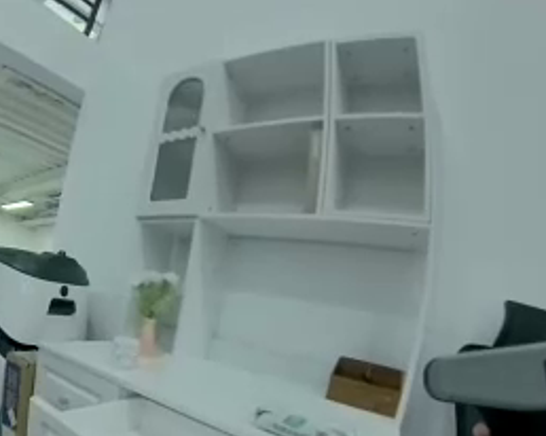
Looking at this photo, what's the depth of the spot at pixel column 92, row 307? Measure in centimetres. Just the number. 144.1
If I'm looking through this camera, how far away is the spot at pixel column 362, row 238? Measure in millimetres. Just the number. 1063
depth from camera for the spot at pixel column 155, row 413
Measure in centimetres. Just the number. 59.4
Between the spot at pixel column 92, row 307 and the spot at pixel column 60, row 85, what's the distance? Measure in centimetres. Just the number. 163.5
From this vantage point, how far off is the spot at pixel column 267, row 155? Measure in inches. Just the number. 51.9
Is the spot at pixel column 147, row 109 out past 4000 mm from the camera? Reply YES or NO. NO
